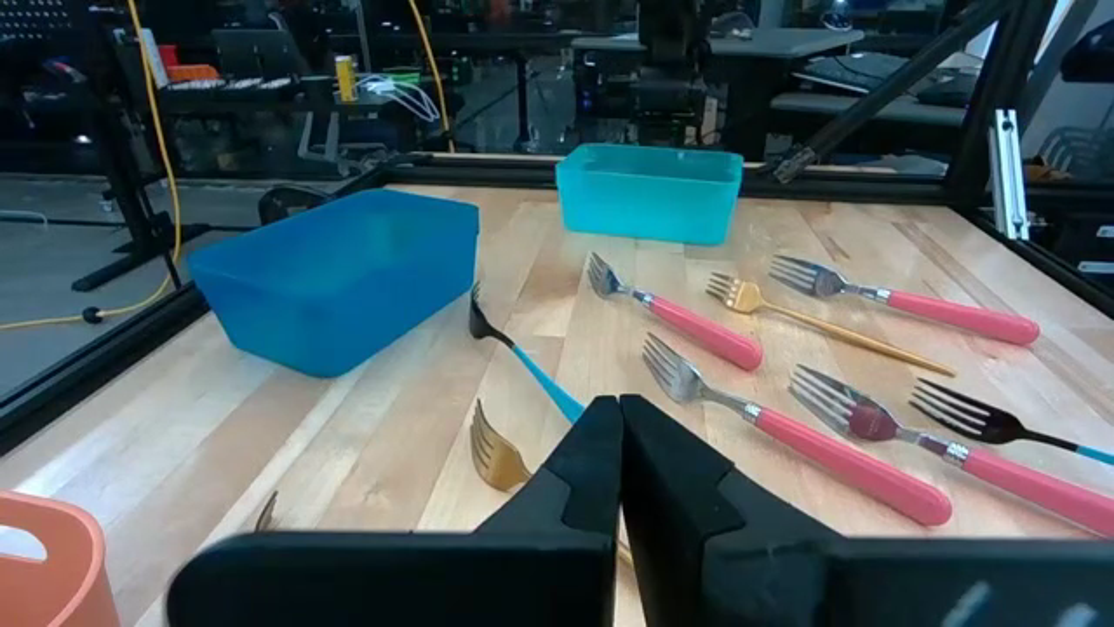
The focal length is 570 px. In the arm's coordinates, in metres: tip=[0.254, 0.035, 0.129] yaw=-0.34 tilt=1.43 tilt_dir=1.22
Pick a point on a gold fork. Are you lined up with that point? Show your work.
Gold fork: at (818, 326)
Where the gripper would land if it went straight down: below the picture
Gap right in the picture ≈ 0.185 m
Gap up in the picture ≈ 0.284 m
Picture right, in the arm's axes = (cos(yaw), sin(yaw)) = (cos(-0.34), sin(-0.34)) = (0.943, -0.333)
Picture up, in the arm's axes = (-sin(yaw), cos(yaw)) = (0.333, 0.943)
Move = gap right · picture right + gap up · picture up = 0.185 · (0.943, -0.333) + 0.284 · (0.333, 0.943) = (0.269, 0.206) m
Target = tip + move = (0.254, 0.035) + (0.269, 0.206) = (0.523, 0.241) m
Length of the move = √(0.269² + 0.206²) = 0.339 m
Lined up (within 0.02 m)? 0.339 ≥ 0.02, so no
